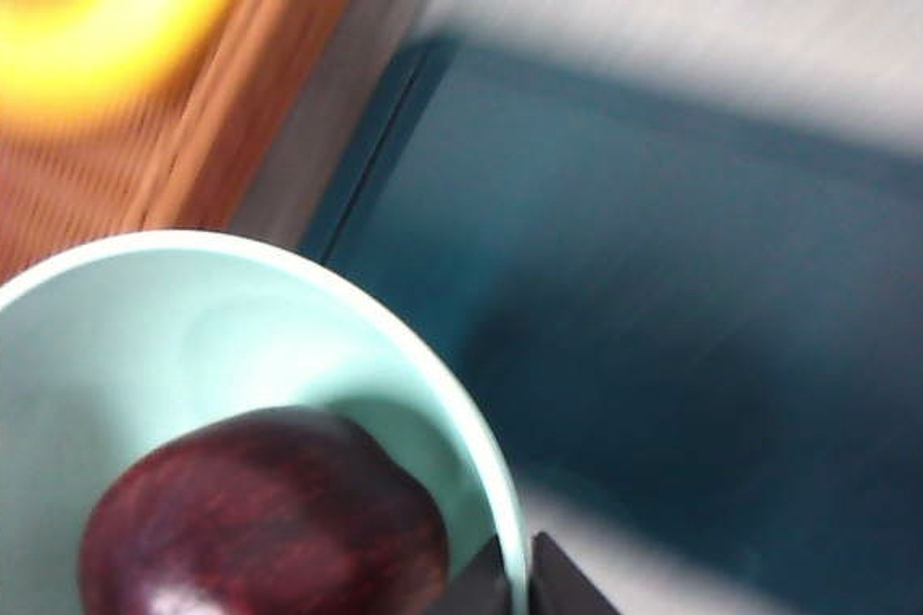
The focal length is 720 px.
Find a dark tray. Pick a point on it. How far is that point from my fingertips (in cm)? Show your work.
Where the fingertips would meet: pixel (522, 558), depth ≈ 12.3 cm
Dark tray: pixel (728, 403), depth ≈ 24.0 cm
Ahead = object depth − fingertip depth = 24.0 − 12.3 = 11.7 cm
Right of the fingertips ≈ 6.9 cm
Down from the fingertips ≈ -2.3 cm
Distance = √(ahead² + right² + down²) = √(11.7² + 6.9² + (-2.3)²) = 13.8 cm
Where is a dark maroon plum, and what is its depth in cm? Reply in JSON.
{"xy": [258, 572], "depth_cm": 10.9}
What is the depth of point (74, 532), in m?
0.148
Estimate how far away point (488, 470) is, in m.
0.101
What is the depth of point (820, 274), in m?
0.242
